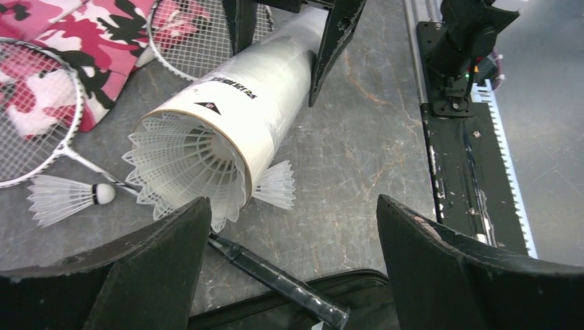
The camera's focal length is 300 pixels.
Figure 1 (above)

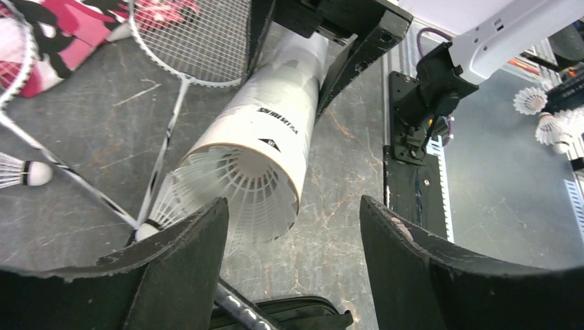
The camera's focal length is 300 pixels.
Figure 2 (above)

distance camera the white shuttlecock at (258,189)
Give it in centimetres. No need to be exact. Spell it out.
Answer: nineteen centimetres
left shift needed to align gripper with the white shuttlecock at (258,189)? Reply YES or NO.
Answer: YES
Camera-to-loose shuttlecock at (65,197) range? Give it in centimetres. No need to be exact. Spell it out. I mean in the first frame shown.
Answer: thirty-five centimetres
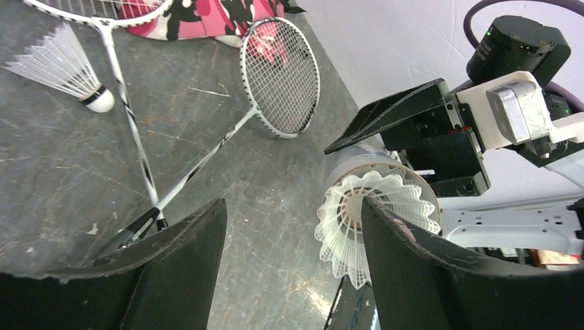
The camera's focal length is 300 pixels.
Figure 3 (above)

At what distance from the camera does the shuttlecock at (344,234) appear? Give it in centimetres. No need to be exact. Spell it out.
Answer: nineteen centimetres
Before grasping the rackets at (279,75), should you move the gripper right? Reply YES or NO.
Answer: NO
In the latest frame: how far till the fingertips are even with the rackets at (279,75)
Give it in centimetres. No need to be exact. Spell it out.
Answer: thirty-eight centimetres
